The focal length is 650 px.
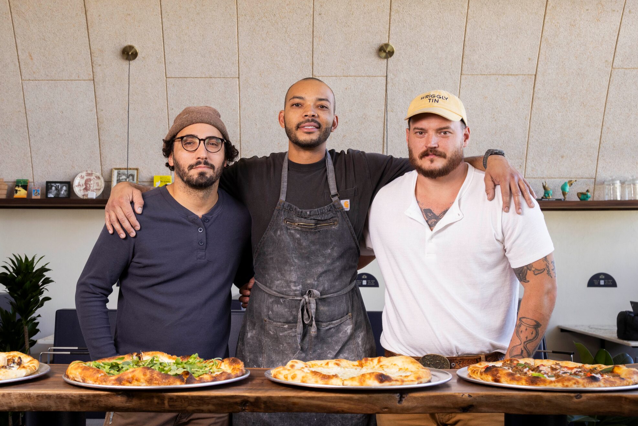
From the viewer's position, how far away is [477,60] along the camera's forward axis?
5.52 metres

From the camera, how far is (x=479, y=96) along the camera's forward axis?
18.6 ft

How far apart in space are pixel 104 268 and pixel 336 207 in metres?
0.81

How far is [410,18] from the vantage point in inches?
210

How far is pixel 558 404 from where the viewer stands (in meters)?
1.31

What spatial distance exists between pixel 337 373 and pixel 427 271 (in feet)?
2.00

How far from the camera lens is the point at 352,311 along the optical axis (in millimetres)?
2237

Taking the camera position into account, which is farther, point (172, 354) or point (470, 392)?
point (172, 354)

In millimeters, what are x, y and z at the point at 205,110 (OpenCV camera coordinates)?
(-389, -352, 2200)

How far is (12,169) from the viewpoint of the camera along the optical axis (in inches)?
226

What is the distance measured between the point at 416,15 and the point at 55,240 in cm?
383

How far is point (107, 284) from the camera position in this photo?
2.06 meters

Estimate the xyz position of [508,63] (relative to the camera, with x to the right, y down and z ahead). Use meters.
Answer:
(1.58, -1.26, 5.54)

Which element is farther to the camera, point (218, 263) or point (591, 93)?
point (591, 93)

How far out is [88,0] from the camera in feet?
17.0

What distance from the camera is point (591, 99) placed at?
18.8 feet

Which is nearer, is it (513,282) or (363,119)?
(513,282)

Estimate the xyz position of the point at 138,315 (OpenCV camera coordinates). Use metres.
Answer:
(-0.57, 0.33, 2.03)

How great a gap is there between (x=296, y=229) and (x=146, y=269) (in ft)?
1.72

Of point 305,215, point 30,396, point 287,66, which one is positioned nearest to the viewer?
point 30,396

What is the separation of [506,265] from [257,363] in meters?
0.87

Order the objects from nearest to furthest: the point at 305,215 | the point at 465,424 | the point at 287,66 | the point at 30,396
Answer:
the point at 30,396 → the point at 465,424 → the point at 305,215 → the point at 287,66

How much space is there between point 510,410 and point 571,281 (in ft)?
17.2
